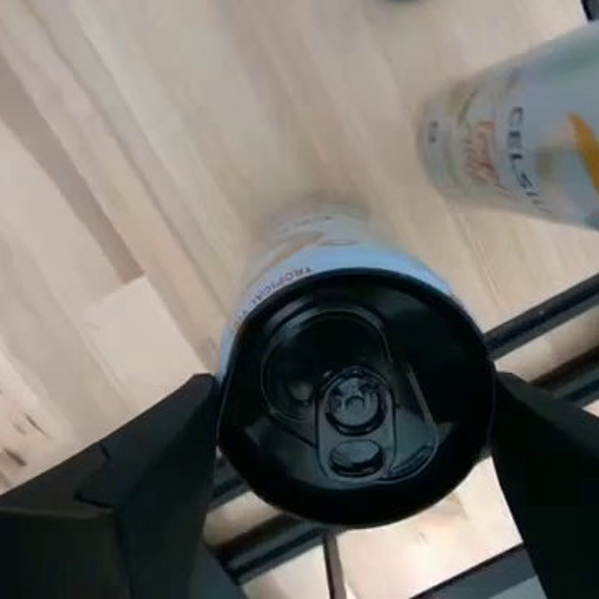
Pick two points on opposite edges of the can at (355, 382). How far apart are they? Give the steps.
Physical span ≈ 5.9 cm
Endpoints: (301, 517), (408, 255)
Span in the image = sqrt((408 - 301)^2 + (517 - 255)^2) = 283 px
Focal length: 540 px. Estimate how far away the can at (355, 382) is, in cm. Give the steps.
Depth = focal length * physical span / span in the image = 540 * 5.9 / 283 = 11.3 cm
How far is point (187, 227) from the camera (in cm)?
28.9
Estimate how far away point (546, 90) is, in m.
0.133
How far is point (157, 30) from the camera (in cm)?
22.3
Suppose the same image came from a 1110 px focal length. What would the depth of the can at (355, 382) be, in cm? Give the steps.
Depth = focal length * physical span / span in the image = 1110 * 5.9 / 283 = 23.1 cm
